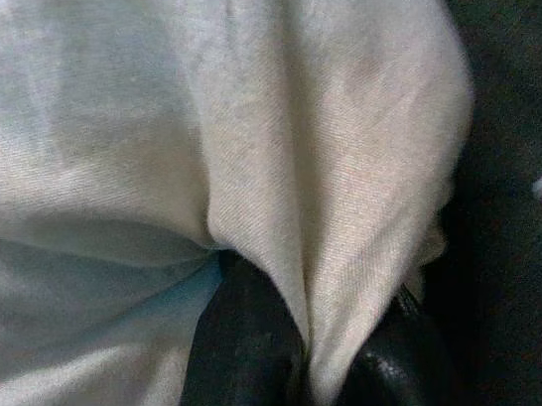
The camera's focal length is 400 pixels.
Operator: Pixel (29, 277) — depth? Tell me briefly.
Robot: Around 0.075 m.
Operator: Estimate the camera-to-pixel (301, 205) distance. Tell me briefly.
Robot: Depth: 0.065 m.
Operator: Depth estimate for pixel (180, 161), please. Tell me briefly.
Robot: It's 0.067 m away.
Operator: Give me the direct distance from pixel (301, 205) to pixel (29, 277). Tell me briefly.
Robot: Approximately 0.053 m.
